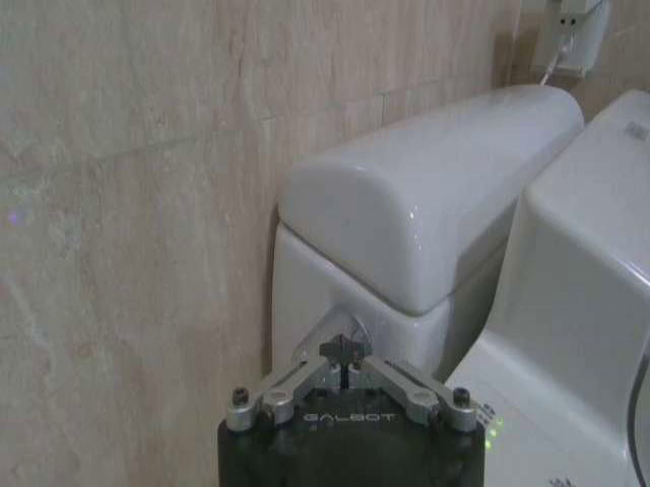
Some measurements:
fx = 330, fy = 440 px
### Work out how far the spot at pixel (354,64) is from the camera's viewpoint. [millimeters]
368 millimeters

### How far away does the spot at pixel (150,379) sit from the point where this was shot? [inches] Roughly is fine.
11 inches

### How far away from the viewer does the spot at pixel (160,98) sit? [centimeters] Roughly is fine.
23 centimeters

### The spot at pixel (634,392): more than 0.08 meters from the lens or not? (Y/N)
Y

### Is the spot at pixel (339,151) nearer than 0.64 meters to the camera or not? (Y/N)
Y

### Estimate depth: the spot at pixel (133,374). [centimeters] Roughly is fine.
26 centimeters

